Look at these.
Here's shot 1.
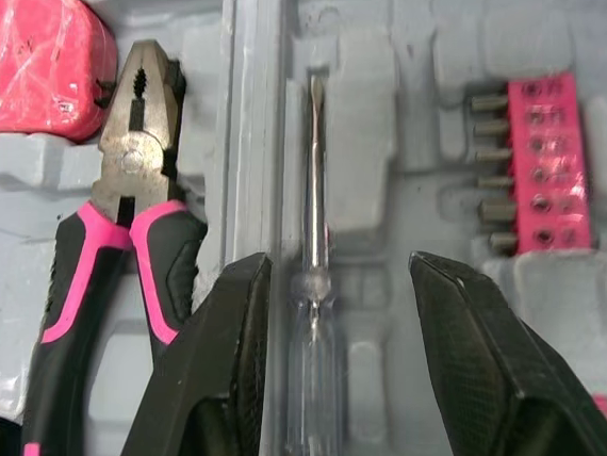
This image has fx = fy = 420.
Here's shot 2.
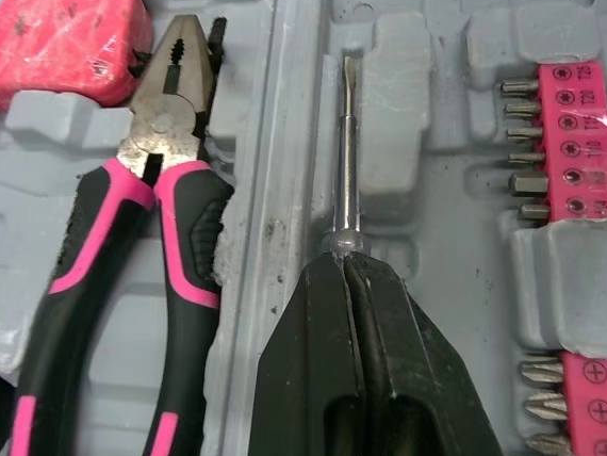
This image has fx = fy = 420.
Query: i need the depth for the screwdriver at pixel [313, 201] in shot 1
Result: It's roughly 11.5 centimeters from the lens.
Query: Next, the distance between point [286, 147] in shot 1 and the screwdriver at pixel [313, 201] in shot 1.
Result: approx 1.7 centimeters
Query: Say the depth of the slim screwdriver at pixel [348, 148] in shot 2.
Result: Close to 11.8 centimeters.
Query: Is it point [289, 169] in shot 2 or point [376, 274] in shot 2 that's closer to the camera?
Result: Point [376, 274] in shot 2 is closest.
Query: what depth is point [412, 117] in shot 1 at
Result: The camera is 12.1 centimeters from point [412, 117] in shot 1.
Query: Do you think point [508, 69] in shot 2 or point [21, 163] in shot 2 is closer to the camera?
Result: Closer: point [508, 69] in shot 2
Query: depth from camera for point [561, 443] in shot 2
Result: Maybe 8.7 centimeters.
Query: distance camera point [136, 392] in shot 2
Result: Roughly 11.5 centimeters.
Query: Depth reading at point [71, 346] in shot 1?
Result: About 12.0 centimeters from the camera.
